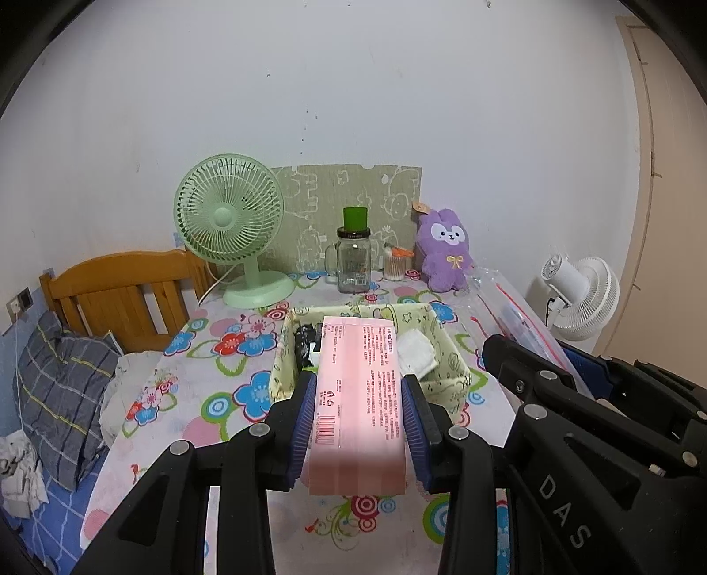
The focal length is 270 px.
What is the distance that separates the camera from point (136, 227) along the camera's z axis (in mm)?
583

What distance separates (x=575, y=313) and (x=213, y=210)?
3.147ft

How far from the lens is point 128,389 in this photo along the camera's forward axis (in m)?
0.42

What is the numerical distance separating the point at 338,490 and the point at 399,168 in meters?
0.69

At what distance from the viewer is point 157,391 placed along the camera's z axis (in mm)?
324

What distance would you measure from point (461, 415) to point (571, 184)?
89.1 cm

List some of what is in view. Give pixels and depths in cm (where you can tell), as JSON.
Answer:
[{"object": "beige door", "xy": [679, 177]}, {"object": "grey checked pillow", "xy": [66, 380]}, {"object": "plain white wall", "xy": [353, 89], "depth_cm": 49.9}, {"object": "wooden headboard", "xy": [119, 288]}]

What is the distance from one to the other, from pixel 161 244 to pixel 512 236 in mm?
1060

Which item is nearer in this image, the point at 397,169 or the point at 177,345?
the point at 177,345

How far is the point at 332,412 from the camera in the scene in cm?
10.9

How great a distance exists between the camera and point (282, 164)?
0.58m

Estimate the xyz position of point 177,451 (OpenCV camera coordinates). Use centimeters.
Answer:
(-5.4, 4.3, 6.0)

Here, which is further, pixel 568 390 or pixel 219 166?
pixel 219 166

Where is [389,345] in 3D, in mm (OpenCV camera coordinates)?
(17, 18, 137)

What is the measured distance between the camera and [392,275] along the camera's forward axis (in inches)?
26.65

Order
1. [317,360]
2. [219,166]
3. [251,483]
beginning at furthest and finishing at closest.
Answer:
[219,166]
[317,360]
[251,483]

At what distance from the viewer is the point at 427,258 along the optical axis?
24.71 inches

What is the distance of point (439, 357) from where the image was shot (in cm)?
30.9
